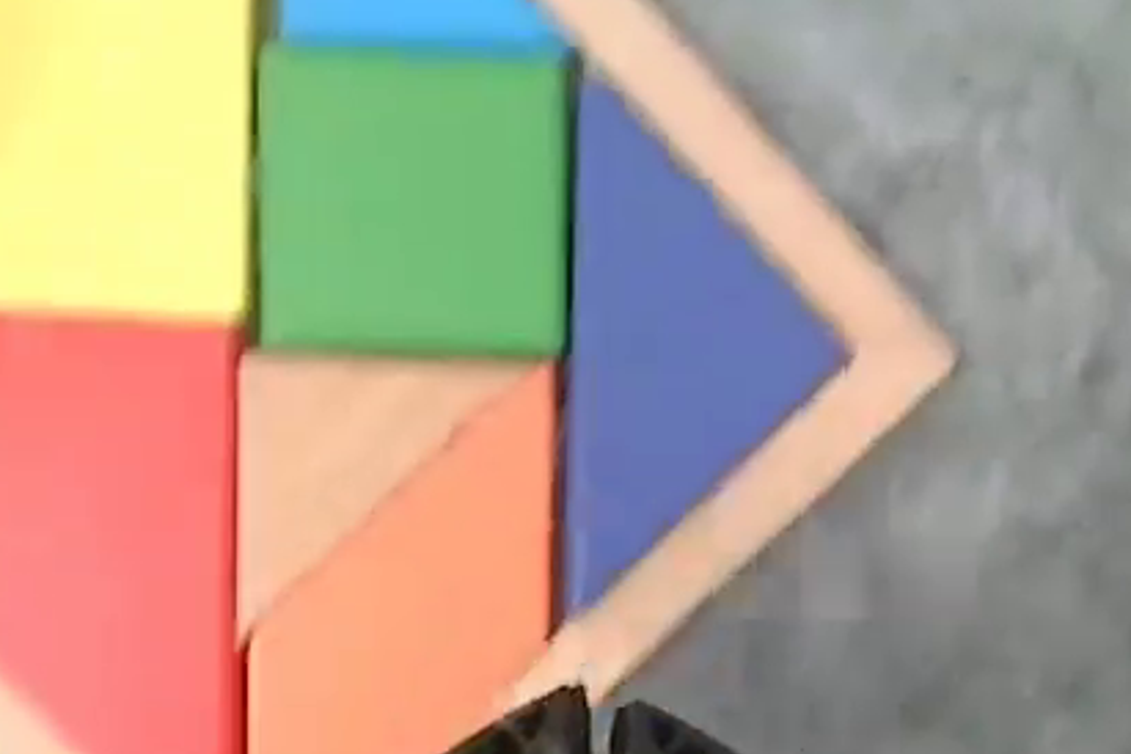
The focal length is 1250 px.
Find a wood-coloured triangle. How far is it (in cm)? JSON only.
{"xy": [342, 436], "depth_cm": 14.9}
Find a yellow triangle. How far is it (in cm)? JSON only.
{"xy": [48, 130], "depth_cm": 14.8}
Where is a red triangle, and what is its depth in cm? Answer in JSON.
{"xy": [9, 515], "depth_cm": 14.6}
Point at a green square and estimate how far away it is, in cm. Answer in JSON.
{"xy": [411, 194], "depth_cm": 14.8}
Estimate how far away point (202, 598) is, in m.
0.15
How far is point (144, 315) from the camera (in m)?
0.15
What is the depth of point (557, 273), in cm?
15.1
